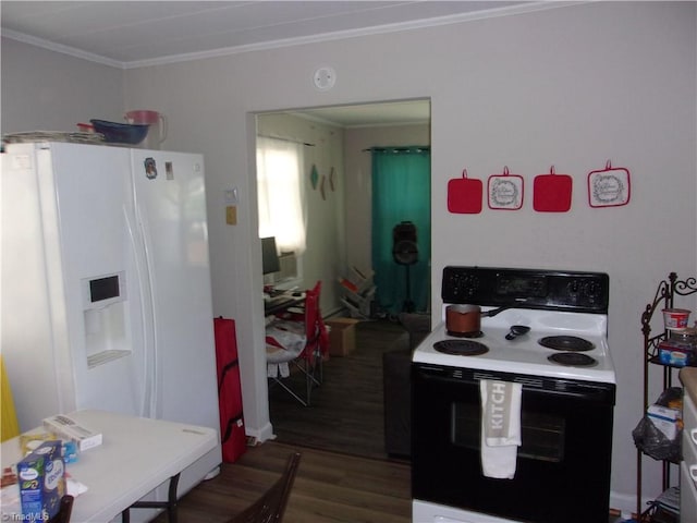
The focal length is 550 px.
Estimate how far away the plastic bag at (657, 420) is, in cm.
211.1
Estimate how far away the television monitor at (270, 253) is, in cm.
497.3
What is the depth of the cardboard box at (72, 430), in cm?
163.6
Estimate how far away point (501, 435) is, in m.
2.012
